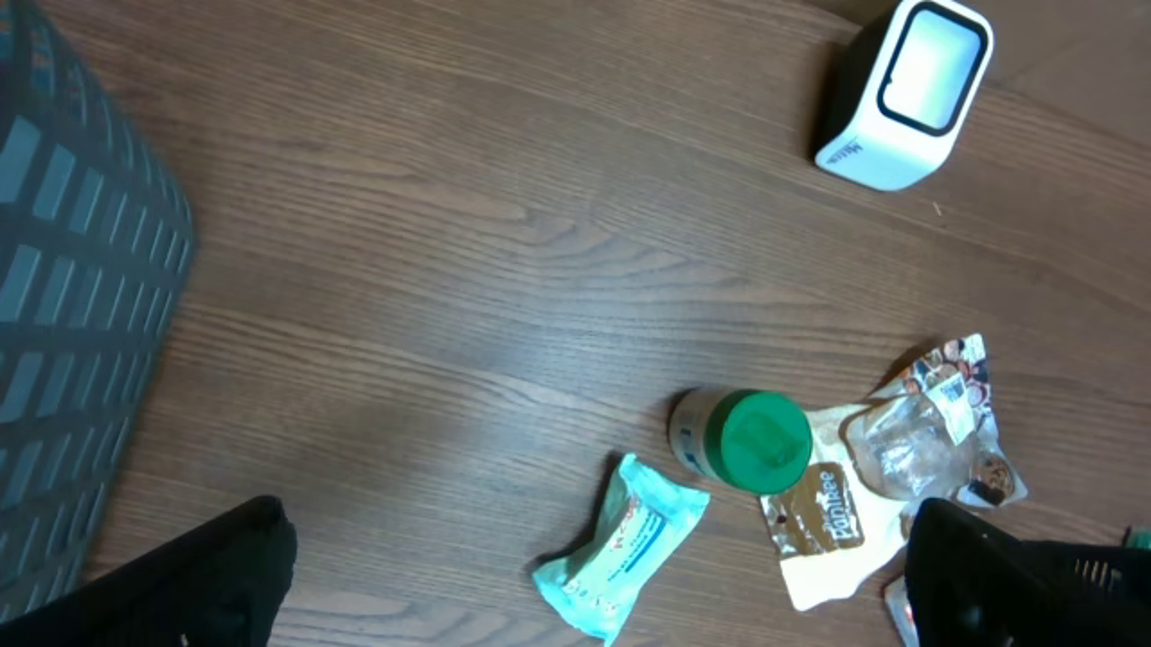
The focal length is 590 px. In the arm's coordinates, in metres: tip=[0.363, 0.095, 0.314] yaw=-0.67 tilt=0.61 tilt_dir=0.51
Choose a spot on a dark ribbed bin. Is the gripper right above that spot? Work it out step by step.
Dark ribbed bin: at (98, 241)
Where the gripper would land: (457, 418)
Error right in the picture ≈ -0.163 m
Error up in the picture ≈ 0.084 m
Picture right, in the arm's axes = (cos(yaw), sin(yaw)) = (cos(-0.67), sin(-0.67)) = (0.784, -0.621)
Picture up, in the arm's axes = (-sin(yaw), cos(yaw)) = (0.621, 0.784)
Move = error right · picture right + error up · picture up = -0.163 · (0.784, -0.621) + 0.084 · (0.621, 0.784) = (-0.076, 0.167) m
Target = tip + move = (0.363, 0.095) + (-0.076, 0.167) = (0.287, 0.262) m
Length of the move = √((-0.076)² + 0.167²) = 0.183 m
Lined up (within 0.02 m)? 0.183 ≥ 0.02, so no
